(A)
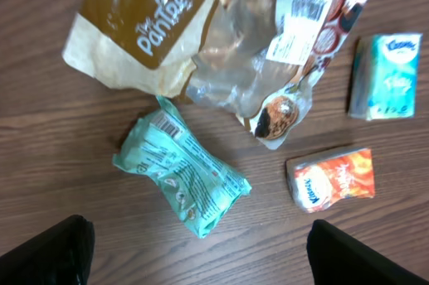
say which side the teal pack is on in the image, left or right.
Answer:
right
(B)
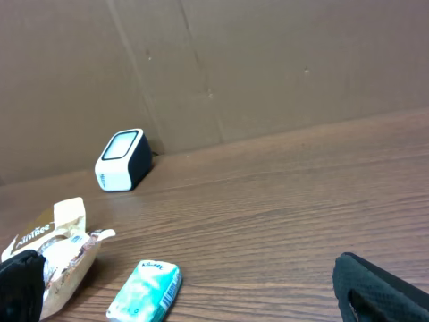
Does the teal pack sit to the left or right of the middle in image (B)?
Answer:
left
